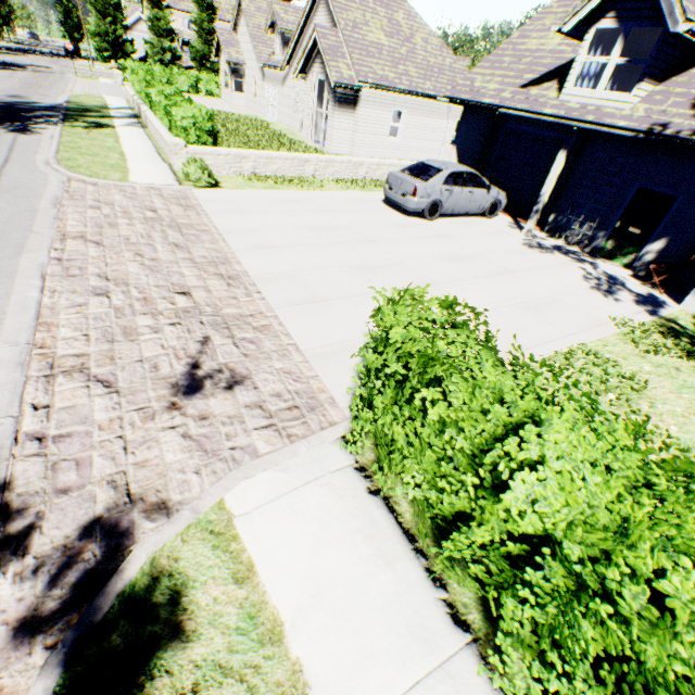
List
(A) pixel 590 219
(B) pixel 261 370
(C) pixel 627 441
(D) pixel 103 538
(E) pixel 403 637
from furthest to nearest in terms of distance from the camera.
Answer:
1. (A) pixel 590 219
2. (B) pixel 261 370
3. (D) pixel 103 538
4. (E) pixel 403 637
5. (C) pixel 627 441

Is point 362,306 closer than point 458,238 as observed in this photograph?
Yes

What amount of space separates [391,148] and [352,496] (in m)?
22.0

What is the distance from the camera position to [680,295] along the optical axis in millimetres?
9656

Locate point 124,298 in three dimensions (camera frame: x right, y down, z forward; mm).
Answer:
(-3565, -789, 5551)

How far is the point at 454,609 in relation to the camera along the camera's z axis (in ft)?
9.17

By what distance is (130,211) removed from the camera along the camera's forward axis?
8.45 metres

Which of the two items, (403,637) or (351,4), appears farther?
(351,4)

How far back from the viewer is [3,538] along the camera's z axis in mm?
2783

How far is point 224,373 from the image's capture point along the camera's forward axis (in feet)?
15.1

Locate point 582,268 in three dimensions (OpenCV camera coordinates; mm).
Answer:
(6935, -2322, 10250)

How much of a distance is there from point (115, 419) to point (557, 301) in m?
8.80

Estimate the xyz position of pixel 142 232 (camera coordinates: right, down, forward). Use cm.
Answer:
(-446, -250, 757)

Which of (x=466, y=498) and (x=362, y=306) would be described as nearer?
(x=466, y=498)

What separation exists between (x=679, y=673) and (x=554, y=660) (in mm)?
711

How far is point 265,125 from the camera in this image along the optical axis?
25125 mm

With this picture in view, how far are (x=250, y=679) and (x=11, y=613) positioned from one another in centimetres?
175

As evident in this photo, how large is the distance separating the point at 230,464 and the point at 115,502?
100 centimetres

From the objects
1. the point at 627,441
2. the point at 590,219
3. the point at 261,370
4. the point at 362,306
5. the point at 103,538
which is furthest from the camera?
the point at 590,219

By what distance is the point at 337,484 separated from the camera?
3.52 meters

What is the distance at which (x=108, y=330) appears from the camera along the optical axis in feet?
16.1

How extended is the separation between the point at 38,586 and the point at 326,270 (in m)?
6.33

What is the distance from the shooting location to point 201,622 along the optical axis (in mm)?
2494
